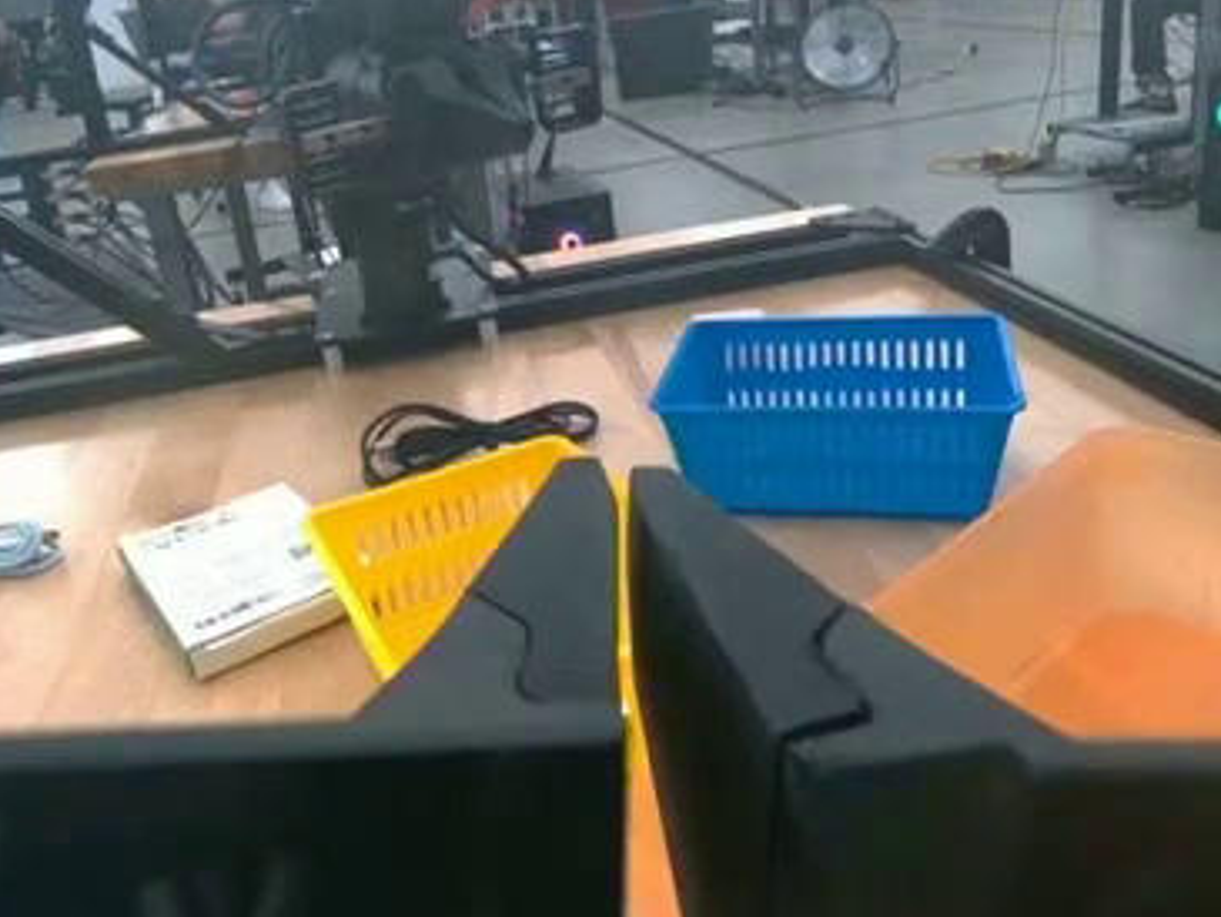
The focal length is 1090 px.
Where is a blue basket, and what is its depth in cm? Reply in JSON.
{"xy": [837, 416], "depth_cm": 44.6}
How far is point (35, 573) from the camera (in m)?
0.52
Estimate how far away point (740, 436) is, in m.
0.46
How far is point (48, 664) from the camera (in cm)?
44.4
